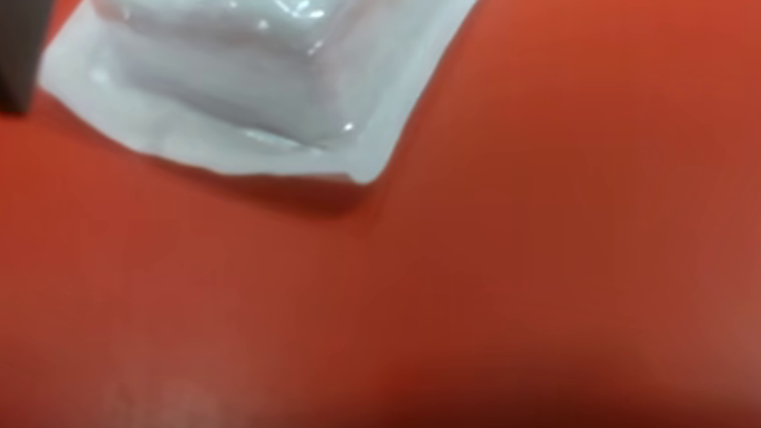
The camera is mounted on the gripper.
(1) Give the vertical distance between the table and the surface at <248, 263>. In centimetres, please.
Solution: 0.0 centimetres
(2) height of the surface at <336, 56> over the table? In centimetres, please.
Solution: 1.6 centimetres
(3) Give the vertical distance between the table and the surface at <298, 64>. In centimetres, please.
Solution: 1.8 centimetres
